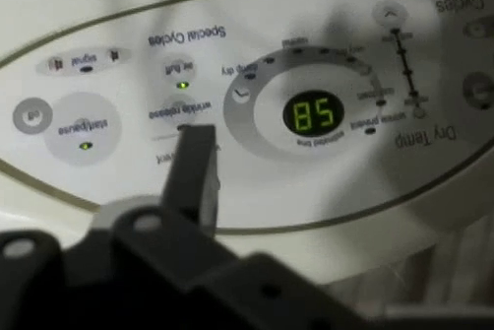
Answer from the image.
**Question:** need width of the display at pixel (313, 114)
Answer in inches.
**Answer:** 1.3 inches

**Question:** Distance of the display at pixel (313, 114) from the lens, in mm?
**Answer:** 383 millimeters

